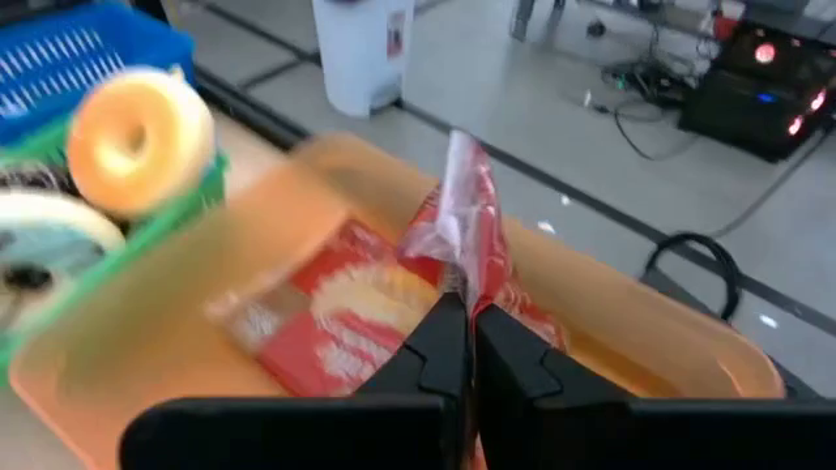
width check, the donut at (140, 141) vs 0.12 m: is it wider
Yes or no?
No
